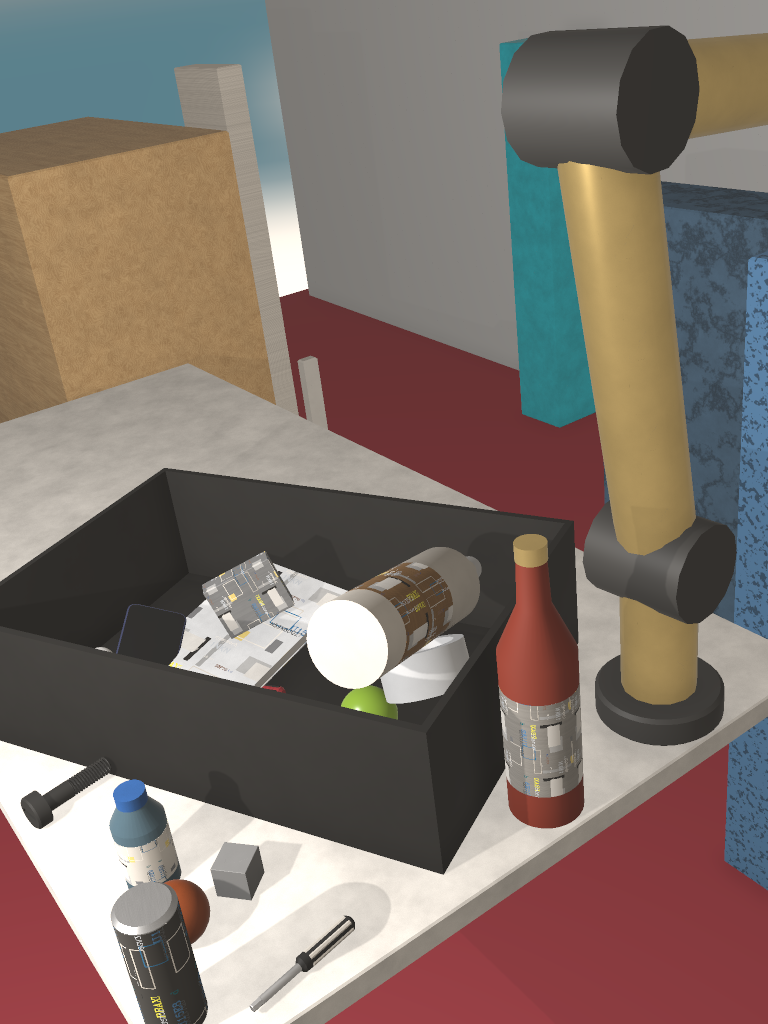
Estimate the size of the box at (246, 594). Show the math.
Real span ≈ 8.8 cm
Edges: (215, 612), (280, 577)
Apparent span = √((280 − 215)² + (612 − 577)²) = 74 px
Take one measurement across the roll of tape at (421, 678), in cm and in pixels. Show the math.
Real span ≈ 10.1 cm
Edges: (387, 702), (466, 647)
Apparent span = √((466 − 387)² + (702 − 647)²) = 96 px
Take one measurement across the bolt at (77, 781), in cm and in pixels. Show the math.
Real span ≈ 10.0 cm
Edges: (26, 816), (108, 762)
Apparent span = √((108 − 26)² + (816 − 762)²) = 98 px
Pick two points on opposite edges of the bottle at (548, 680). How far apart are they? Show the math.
Real span ≈ 7.2 cm
Edges: (499, 684), (578, 678)
Apparent span = √((578 − 499)² + (684 − 678)²) = 79 px
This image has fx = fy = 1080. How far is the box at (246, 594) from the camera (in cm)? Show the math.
Distance = focal length × real span / apparent span = 1080 × 8.8 / 74 = 128.4 cm
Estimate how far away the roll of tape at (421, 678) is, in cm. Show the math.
Distance = focal length × real span / apparent span = 1080 × 10.1 / 96 = 113.6 cm
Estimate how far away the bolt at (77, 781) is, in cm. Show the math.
Distance = focal length × real span / apparent span = 1080 × 10.0 / 98 = 110.2 cm
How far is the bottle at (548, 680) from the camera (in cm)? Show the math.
Distance = focal length × real span / apparent span = 1080 × 7.2 / 79 = 98.4 cm
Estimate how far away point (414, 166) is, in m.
4.828
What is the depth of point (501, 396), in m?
4.444
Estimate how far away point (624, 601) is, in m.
1.115
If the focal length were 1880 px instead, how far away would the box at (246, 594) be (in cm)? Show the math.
Distance = focal length × real span / apparent span = 1880 × 8.8 / 74 = 223.6 cm
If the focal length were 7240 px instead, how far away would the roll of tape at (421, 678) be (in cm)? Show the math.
Distance = focal length × real span / apparent span = 7240 × 10.1 / 96 = 761.7 cm
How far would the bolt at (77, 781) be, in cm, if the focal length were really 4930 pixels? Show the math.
Distance = focal length × real span / apparent span = 4930 × 10.0 / 98 = 503.1 cm
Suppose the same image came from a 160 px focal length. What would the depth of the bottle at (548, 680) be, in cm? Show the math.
Distance = focal length × real span / apparent span = 160 × 7.2 / 79 = 14.6 cm
